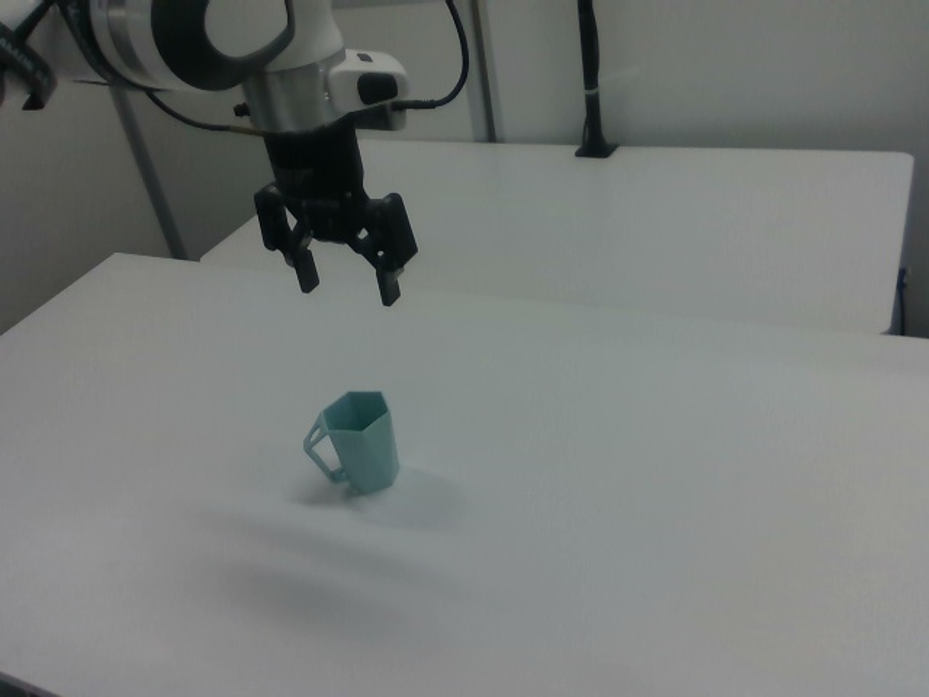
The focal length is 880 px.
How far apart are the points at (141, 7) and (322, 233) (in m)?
0.254
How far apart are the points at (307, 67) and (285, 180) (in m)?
0.100
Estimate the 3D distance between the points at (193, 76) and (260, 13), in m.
0.062
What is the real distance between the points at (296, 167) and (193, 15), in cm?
16.6
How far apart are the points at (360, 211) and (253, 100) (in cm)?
12.2
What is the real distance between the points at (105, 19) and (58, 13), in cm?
5.0
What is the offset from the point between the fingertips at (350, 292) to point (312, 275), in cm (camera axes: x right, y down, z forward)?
-3.8, -1.7, 1.6
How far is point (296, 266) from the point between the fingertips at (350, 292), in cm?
5.5
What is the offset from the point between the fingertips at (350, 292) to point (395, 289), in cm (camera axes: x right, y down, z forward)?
4.4, 0.0, -3.7
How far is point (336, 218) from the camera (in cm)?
74.3
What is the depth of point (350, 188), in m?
0.729
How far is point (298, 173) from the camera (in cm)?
71.1
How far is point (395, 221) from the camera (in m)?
0.739
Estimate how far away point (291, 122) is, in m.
0.679
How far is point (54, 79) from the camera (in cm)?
62.5
